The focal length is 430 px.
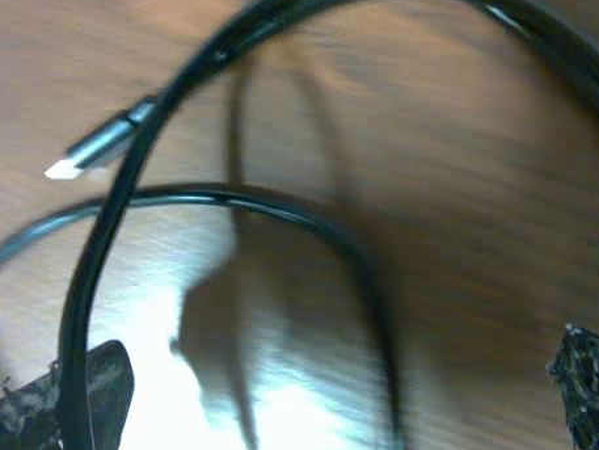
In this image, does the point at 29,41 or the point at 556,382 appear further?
the point at 29,41

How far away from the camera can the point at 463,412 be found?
10.3 centimetres

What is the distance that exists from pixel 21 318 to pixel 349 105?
0.349 feet

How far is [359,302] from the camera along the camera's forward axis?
0.106 meters

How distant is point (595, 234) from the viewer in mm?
96

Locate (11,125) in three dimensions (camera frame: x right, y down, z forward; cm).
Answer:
(-7.8, -2.7, 12.0)

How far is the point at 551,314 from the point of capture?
0.322ft

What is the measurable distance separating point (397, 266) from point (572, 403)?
0.154 feet

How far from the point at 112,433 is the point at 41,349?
4.6 centimetres

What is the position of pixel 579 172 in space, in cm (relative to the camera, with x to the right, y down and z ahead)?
(6.7, -1.2, 9.6)

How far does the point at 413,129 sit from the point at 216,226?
0.181 ft

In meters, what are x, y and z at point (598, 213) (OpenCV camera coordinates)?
(0.071, -0.003, 0.095)

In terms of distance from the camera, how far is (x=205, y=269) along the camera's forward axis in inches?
4.45

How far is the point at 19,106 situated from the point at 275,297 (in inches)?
3.40

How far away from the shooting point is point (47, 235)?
12.0 centimetres

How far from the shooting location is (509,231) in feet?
0.325

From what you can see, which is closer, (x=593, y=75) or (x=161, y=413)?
(x=593, y=75)

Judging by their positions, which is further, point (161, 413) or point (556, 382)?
point (161, 413)

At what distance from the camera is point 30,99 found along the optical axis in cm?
11.9

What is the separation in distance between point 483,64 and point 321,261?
0.062 metres

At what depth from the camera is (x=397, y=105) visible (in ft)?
0.336
